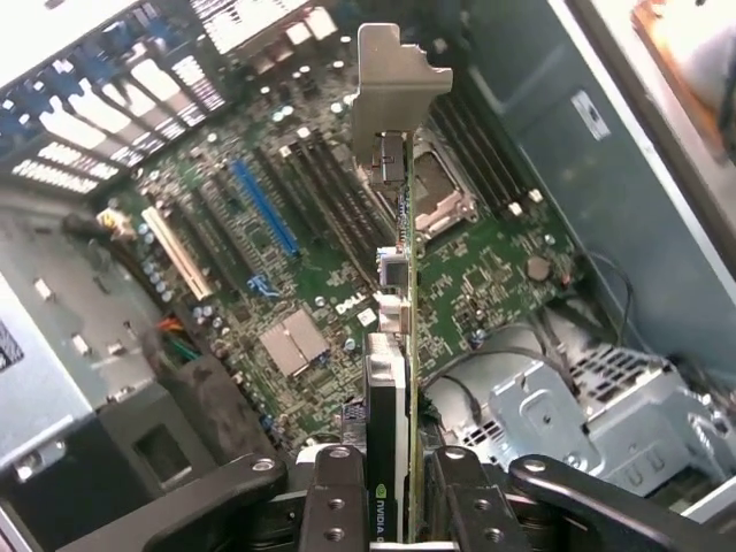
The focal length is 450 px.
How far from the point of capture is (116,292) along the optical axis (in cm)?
33.6

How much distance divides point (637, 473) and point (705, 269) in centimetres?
15.3

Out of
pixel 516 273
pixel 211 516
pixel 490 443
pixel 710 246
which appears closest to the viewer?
pixel 211 516

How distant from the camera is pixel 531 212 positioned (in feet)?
1.28

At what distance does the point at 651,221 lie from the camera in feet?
0.92

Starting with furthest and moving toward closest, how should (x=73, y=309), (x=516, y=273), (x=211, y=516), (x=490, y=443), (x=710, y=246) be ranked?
1. (x=516, y=273)
2. (x=490, y=443)
3. (x=73, y=309)
4. (x=710, y=246)
5. (x=211, y=516)

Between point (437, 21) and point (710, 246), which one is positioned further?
point (437, 21)

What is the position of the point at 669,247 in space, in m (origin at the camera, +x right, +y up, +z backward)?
(0.187, 0.021, -0.277)

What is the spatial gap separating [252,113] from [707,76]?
0.40 metres

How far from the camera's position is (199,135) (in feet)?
1.25

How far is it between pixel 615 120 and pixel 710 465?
0.752 ft

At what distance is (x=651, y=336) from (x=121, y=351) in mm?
402

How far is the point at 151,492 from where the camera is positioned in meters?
0.24

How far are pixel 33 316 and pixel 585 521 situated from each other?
27.2cm

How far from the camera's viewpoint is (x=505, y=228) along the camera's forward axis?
390 millimetres

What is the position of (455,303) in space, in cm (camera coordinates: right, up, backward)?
(7.6, -1.9, -39.0)

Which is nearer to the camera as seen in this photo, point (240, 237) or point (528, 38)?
point (528, 38)

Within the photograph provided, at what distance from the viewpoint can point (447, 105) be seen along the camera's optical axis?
15.12 inches

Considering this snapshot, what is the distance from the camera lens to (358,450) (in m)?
0.11

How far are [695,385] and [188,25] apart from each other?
411 mm

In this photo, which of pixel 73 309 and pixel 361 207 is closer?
pixel 73 309

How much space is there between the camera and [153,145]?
365 mm

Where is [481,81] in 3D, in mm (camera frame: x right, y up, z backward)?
(97, 169, -381)
